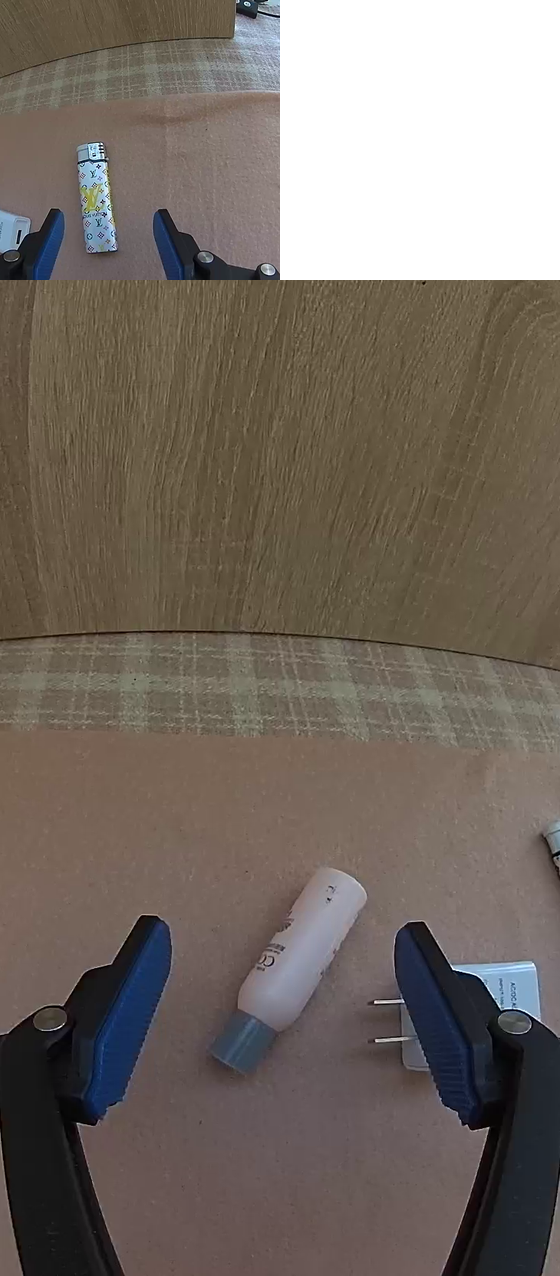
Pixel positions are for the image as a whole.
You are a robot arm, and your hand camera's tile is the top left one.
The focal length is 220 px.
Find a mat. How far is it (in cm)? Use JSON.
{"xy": [231, 160], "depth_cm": 14.2}
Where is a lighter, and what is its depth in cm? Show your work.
Pixel: (97, 199)
Edge pixels: (90, 143), (102, 252)
Span in pixels = √((102 − 90)² + (252 − 143)²) = 110 px
True span ≈ 8.1 cm
Depth = focal length × true span ÷ span in pixels = 220 × 8.1 ÷ 110 = 16.2 cm
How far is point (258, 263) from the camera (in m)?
0.11
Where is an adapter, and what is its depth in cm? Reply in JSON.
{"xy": [0, 227], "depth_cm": 15.6}
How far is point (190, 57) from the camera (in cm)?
18.2
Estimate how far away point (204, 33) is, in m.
0.18
